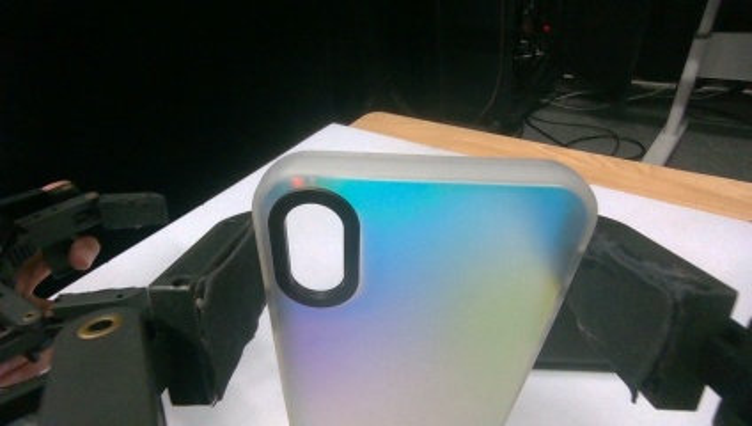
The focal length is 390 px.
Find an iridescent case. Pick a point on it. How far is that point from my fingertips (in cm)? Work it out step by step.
Where the fingertips would meet: at (405, 234), depth ≈ 11.2 cm
Iridescent case: at (408, 343), depth ≈ 8.8 cm
Forward = object depth − fingertip depth = 8.8 − 11.2 = -2.4 cm
Right of the fingertips ≈ -0.1 cm
Down from the fingertips ≈ 2.3 cm
Total distance = √(forward² + right² + down²) = √((-2.4)² + (-0.1)² + 2.3²) = 3.3 cm
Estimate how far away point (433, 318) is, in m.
0.084
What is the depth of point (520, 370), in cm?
9.3
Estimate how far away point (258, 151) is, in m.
1.247
